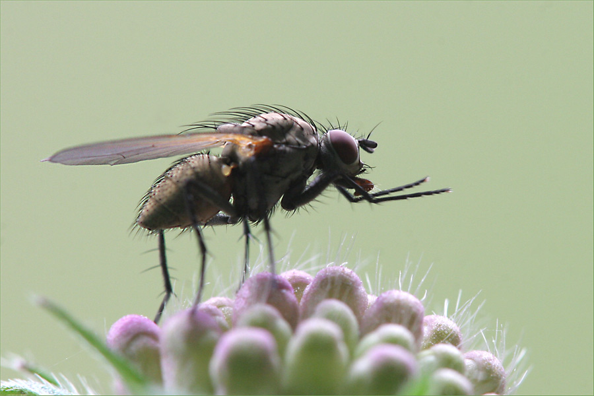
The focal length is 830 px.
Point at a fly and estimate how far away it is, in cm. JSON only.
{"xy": [240, 174], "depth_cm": 2.1}
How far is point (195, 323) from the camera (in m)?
0.016
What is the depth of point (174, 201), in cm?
2.0
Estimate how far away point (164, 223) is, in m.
0.020
